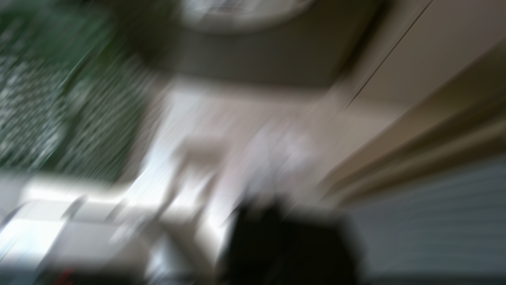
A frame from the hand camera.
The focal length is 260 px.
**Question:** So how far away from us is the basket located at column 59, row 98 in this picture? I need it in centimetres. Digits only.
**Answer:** 43.2

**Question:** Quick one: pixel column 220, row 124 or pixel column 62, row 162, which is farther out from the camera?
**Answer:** pixel column 220, row 124

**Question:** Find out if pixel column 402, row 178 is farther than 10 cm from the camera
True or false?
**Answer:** True

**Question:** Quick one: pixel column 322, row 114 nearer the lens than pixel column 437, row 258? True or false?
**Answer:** False

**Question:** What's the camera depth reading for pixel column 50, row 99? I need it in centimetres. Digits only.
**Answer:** 69.1

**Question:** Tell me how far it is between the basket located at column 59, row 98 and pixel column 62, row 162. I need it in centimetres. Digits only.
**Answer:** 12.3

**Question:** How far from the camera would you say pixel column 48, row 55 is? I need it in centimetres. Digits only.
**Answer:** 65.8

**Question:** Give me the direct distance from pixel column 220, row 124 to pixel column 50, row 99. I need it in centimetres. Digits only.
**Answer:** 46.2

